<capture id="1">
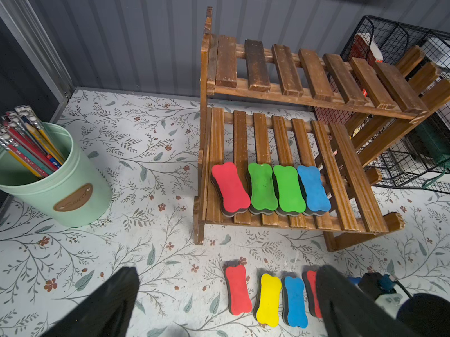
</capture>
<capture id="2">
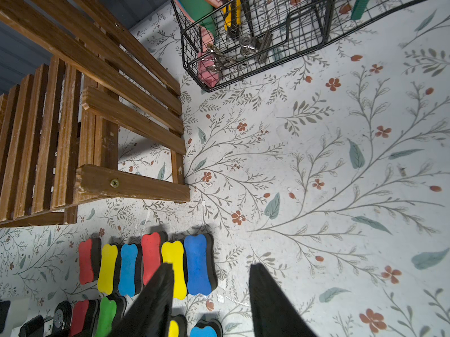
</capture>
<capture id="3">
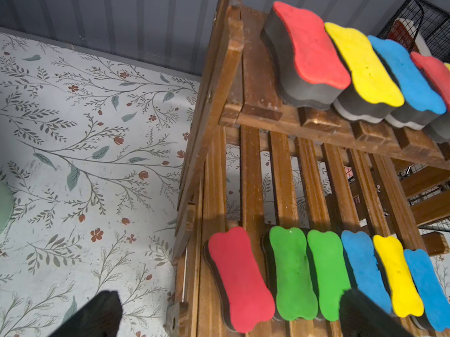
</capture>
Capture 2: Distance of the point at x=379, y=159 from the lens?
Around 226 mm.
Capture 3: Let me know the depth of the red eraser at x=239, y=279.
Maybe 181 mm.
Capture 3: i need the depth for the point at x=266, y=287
That's 194 mm.
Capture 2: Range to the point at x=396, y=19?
Approximately 245 mm.
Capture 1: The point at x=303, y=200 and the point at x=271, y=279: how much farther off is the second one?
Estimated 80 mm.
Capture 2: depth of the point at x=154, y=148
That's 348 mm.
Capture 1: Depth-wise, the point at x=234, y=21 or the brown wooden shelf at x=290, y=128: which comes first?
The brown wooden shelf at x=290, y=128 is closest.
